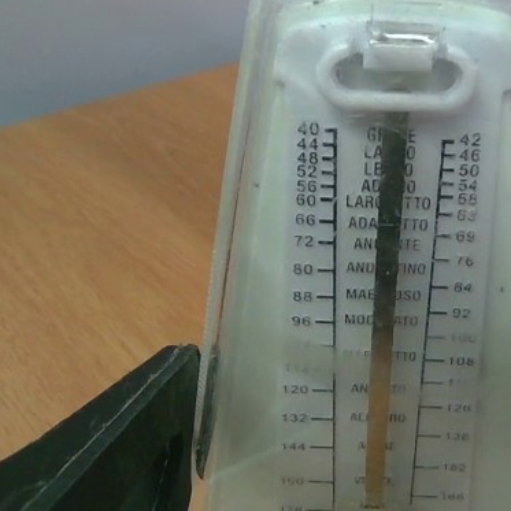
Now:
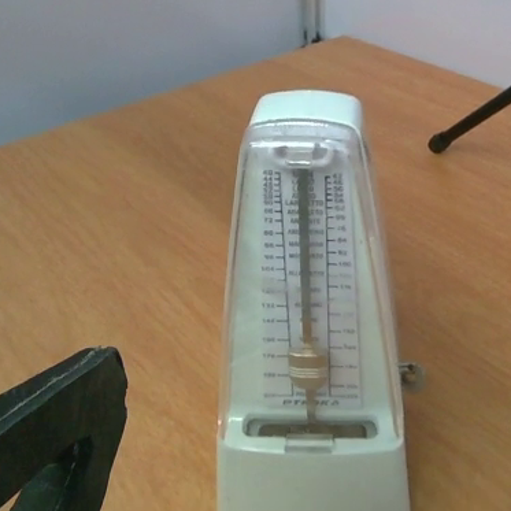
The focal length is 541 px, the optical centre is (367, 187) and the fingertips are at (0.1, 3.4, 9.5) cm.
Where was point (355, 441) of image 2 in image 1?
out of view
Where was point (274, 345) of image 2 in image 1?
[304, 459]
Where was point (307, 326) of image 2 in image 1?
[375, 453]
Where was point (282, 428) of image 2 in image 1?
out of view
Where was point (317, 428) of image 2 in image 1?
out of view
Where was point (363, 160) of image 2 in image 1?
out of view
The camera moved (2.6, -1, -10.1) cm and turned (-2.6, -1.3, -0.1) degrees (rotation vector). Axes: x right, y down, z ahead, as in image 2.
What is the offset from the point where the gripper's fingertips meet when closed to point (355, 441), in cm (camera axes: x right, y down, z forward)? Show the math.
In image 1: out of view, so can't triangulate
Depth ~ 22.3 cm
Right of the camera = (x - centre x) * depth / focal length = (355 - 367) * 22.3 / 541 = -0.5 cm
Down from the camera = (y - centre y) * depth / focal length = (441 - 187) * 22.3 / 541 = 10.5 cm
From the fingertips = (right, down, depth) - fingertips = (-0.5, 10.5, 22.3) - (0.1, 3.4, 9.5) = (-0.6, 7.1, 12.8) cm
Between the fingers? no
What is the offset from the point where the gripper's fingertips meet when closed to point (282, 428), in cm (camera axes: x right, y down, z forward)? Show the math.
In image 1: out of view, so can't triangulate
Depth ~ 22.5 cm
Right of the camera = (x - centre x) * depth / focal length = (282 - 367) * 22.5 / 541 = -3.5 cm
Down from the camera = (y - centre y) * depth / focal length = (428 - 187) * 22.5 / 541 = 10.0 cm
From the fingertips = (right, down, depth) - fingertips = (-3.5, 10.0, 22.5) - (0.1, 3.4, 9.5) = (-3.6, 6.6, 13.0) cm
Between the fingers? no
